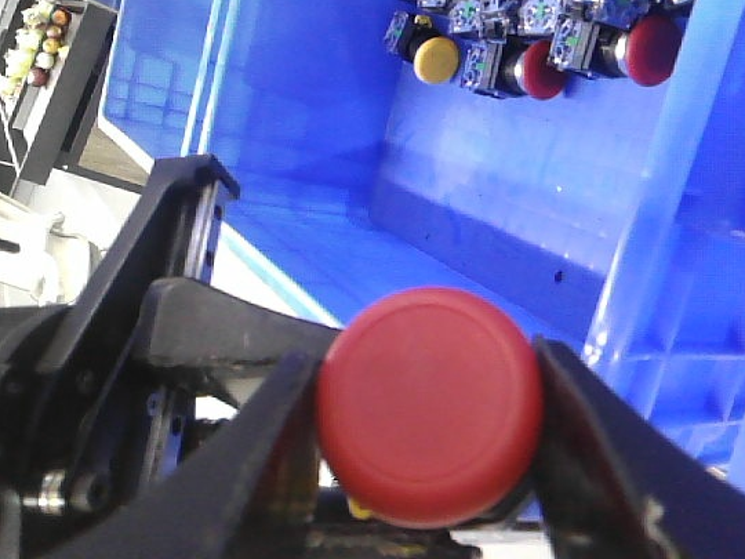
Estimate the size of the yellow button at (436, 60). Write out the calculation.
Actual size ≈ 3.5 cm
Edge pixels: (436, 37), (436, 83)
Size in the image = 83 - 37 = 46 px
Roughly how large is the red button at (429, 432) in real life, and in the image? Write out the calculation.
Actual size ≈ 3.4 cm
Edge pixels: (429, 289), (429, 527)
Size in the image = 527 - 289 = 238 px
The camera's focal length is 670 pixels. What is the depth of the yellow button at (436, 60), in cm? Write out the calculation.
Distance from the camera = focal length · actual size / size in the image = 670 · 3.5 / 46 = 51.0 cm
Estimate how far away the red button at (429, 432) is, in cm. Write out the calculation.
Distance from the camera = focal length · actual size / size in the image = 670 · 3.4 / 238 = 9.6 cm
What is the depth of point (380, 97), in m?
0.606
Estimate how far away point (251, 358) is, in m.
0.134
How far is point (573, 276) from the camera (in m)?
0.421
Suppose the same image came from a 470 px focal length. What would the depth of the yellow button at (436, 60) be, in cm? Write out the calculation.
Distance from the camera = focal length · actual size / size in the image = 470 · 3.5 / 46 = 35.8 cm
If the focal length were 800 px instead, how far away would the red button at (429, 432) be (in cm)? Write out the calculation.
Distance from the camera = focal length · actual size / size in the image = 800 · 3.4 / 238 = 11.4 cm
